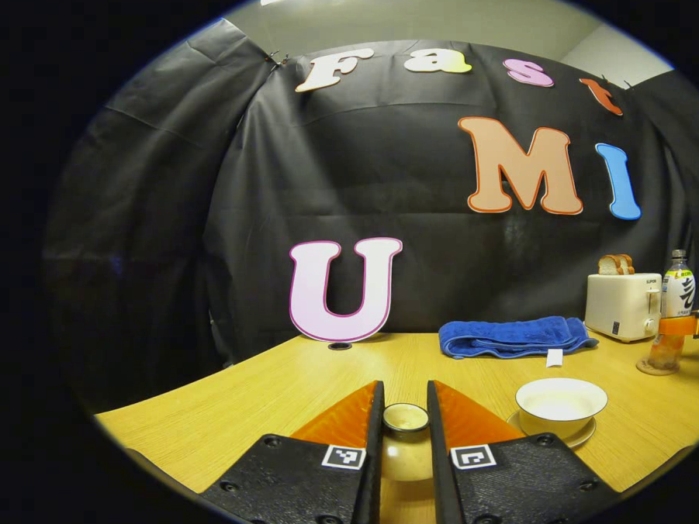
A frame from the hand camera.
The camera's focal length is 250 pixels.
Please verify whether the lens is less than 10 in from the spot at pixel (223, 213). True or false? False
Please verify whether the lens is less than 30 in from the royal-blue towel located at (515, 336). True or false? True
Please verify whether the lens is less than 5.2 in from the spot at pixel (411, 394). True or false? False
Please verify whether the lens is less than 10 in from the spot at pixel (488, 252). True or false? False
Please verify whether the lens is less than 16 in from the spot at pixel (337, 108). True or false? False
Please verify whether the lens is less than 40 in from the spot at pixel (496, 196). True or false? True
